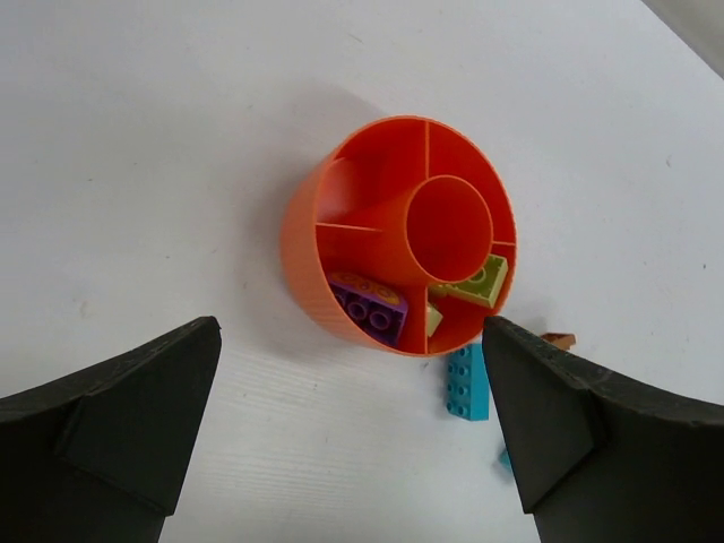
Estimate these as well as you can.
The distance from the camera to the spot at <658, 508> is 6.4 centimeters.
The z-distance from the camera to the spot at <656, 350> is 52.1 centimeters.
distance from the spot at <48, 243> to the spot at <656, 350> is roughly 60.5 centimeters
The 3D distance between the spot at <658, 508> and the spot at <609, 125> comes to 54.4 centimeters.
Judging by eye, the spot at <87, 241> is 27.1 centimeters from the camera.
